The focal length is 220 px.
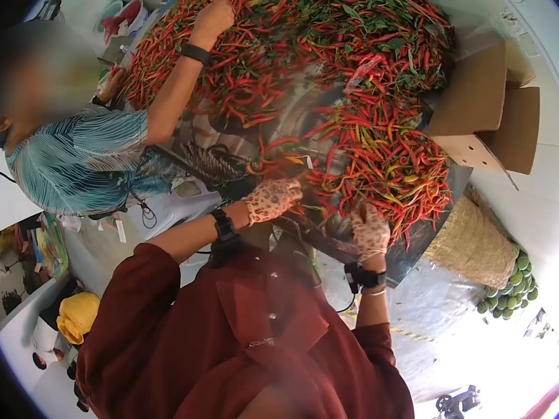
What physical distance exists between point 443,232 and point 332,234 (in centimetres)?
102.8

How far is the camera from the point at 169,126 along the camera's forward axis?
350 millimetres

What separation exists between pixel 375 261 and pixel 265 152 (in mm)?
346

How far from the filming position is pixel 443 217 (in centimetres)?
47.7

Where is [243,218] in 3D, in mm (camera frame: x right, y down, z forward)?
(-75, 18, 439)

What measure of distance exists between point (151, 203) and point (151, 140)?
0.596 meters

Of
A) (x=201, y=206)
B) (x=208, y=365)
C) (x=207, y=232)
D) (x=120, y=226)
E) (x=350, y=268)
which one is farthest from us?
(x=120, y=226)

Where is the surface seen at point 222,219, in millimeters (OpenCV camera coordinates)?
(-110, 20, 404)

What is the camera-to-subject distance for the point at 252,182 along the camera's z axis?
1.731 feet

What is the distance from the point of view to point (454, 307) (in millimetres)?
1377

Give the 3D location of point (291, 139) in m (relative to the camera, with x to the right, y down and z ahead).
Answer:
(0.027, -0.163, 0.479)

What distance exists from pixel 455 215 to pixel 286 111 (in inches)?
48.96

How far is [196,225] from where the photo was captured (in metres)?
0.379

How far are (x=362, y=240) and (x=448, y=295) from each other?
175.7cm

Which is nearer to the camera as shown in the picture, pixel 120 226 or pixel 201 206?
pixel 201 206

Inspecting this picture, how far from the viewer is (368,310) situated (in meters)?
0.383

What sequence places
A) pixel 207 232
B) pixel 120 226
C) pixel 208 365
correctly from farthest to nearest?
pixel 120 226
pixel 207 232
pixel 208 365

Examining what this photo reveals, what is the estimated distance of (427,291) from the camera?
1.331m

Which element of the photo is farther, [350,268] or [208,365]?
[350,268]

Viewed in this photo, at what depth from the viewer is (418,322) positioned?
4.782 ft

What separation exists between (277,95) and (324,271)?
1.144 m

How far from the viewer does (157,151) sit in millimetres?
553
